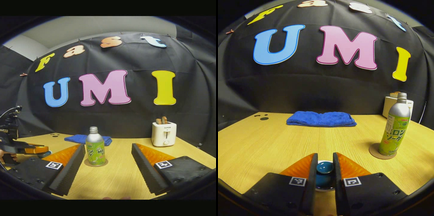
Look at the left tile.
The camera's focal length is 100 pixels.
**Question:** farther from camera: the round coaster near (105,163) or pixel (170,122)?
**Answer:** pixel (170,122)

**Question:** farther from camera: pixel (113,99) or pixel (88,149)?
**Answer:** pixel (113,99)

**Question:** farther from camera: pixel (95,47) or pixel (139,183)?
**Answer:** pixel (95,47)

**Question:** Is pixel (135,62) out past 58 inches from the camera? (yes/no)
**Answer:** no

